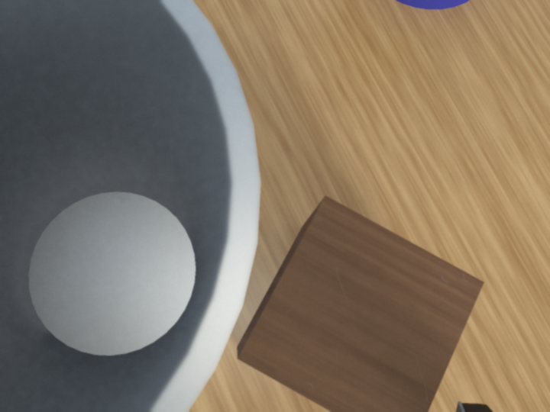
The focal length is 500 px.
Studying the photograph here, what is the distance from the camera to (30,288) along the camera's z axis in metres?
0.140

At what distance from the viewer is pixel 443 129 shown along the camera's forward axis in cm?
16.5

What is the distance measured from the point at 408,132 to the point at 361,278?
0.233 feet

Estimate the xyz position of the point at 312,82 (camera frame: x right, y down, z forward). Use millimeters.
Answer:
(12, -41, 165)

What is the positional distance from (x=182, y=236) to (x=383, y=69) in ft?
0.285

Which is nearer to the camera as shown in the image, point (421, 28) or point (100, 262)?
point (100, 262)

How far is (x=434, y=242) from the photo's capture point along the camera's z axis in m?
0.156

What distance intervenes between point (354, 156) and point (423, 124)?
27 mm

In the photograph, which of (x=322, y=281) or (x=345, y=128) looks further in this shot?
(x=345, y=128)

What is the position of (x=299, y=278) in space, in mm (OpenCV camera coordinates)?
(5, 16, 110)

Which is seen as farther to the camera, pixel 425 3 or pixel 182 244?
pixel 425 3

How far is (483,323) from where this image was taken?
0.499ft

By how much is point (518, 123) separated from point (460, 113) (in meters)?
0.020

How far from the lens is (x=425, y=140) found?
164 millimetres

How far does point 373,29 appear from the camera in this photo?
0.171m

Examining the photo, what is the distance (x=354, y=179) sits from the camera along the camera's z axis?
0.521 ft

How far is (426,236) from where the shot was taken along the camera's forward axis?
0.514ft
